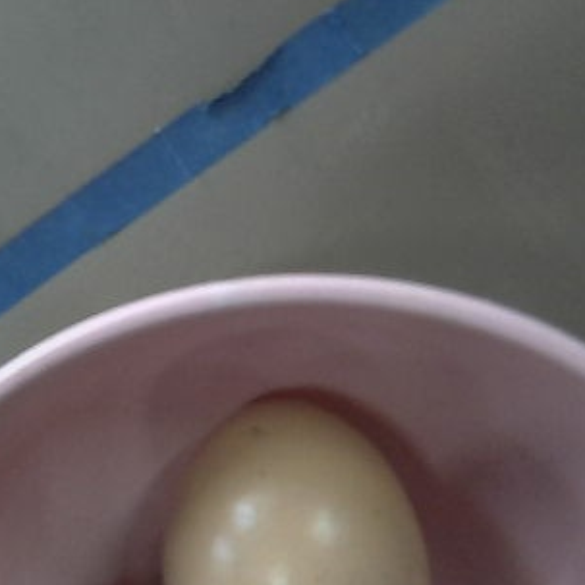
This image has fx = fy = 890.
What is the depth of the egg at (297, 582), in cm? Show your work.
Physical size ≈ 4.2 cm
Opposite edges: (165, 582), (429, 582)
Size in the image = 429 − 165 = 264 px
Depth = focal length × physical size ÷ size in the image = 890 × 4.2 ÷ 264 = 14.2 cm
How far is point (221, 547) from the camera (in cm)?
13.8
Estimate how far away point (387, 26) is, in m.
0.15
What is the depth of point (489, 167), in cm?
15.4
